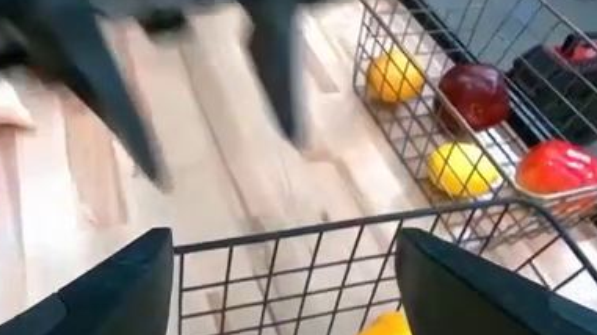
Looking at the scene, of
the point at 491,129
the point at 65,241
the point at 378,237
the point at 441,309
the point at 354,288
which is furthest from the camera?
the point at 491,129

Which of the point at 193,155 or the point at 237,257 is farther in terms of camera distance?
the point at 193,155

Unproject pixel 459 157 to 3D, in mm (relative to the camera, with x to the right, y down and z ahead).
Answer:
(152, -10, 505)

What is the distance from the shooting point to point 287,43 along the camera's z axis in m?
0.215

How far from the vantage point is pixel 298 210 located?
1.557 ft

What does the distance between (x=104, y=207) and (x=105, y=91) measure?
26.7 cm

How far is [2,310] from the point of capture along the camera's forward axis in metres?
0.353

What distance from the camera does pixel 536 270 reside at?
0.490 m

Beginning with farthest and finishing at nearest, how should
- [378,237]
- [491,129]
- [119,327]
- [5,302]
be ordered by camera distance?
[491,129] → [378,237] → [5,302] → [119,327]

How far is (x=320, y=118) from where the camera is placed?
565 mm

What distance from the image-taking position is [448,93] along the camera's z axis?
0.561 m

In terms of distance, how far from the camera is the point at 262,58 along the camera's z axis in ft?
0.771

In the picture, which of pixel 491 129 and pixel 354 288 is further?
pixel 491 129

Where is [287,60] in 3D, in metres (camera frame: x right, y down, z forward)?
(-0.005, -0.045, 0.215)

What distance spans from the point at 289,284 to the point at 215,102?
222 mm

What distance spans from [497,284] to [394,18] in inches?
27.35

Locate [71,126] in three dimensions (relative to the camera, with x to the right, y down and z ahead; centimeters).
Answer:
(-22.1, -4.1, 48.0)

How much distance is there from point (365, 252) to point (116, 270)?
1.295ft

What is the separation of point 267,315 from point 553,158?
31.2cm

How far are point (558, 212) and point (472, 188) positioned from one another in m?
0.074

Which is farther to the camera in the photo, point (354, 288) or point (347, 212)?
point (347, 212)

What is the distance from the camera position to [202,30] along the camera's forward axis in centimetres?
62.5

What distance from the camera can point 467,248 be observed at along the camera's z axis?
48.9 centimetres
